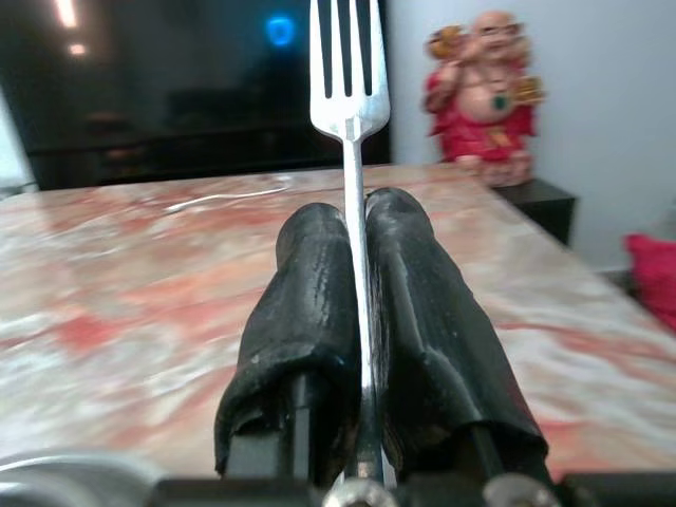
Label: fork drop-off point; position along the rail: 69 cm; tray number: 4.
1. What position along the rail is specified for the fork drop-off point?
The specified position along the rail is 69 cm.
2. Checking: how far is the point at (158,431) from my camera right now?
Estimated at 25.4 centimeters.
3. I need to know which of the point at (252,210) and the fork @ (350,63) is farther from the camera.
The point at (252,210) is farther.
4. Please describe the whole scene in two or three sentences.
A gripper with two black, rubbery fingers holds a silver fork upright above a marble-patterned surface with white and reddish tones. A large dark screen stands in the background, and to its right a red and gold figurine of a bald, smiling figure rests on a dark base. A thin white object lies on the surface, and part of a red item is visible at the right edge.
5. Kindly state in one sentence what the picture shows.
The picture shows a black two-fingered gripper holding a metal fork over a marble-patterned surface, with a dark screen and a colourful figurine in the background.
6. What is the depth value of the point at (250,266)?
It's about 45.3 centimeters away.
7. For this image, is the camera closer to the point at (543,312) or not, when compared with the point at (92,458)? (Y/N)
N.
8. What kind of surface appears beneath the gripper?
A white and reddish marble-patterned surface.
